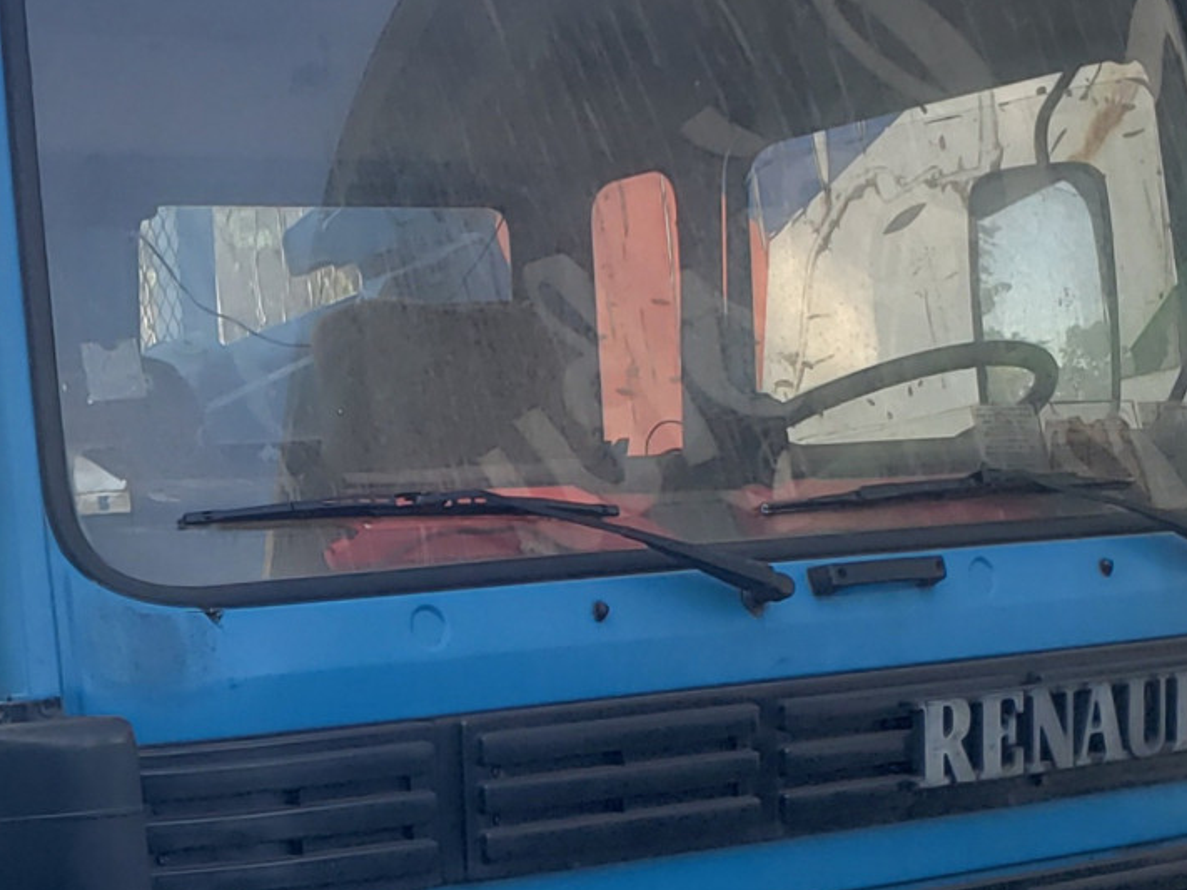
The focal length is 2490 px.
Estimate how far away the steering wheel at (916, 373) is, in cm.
319.9
